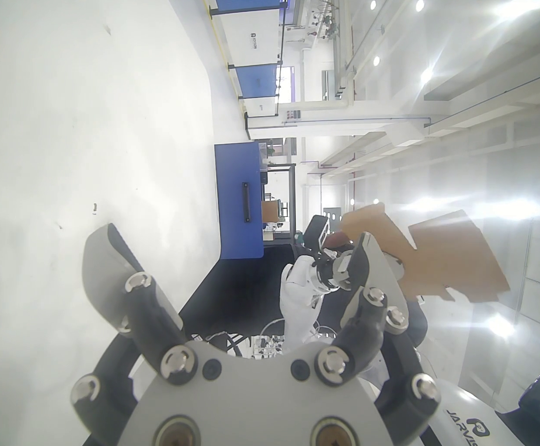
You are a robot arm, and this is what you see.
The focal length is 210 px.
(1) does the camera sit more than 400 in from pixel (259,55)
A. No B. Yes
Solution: A.
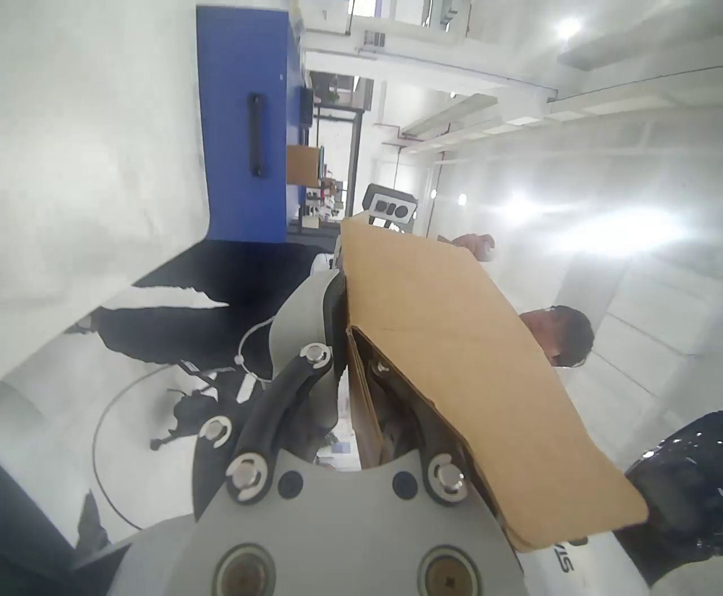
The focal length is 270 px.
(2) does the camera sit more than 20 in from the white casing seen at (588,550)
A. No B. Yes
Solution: A.
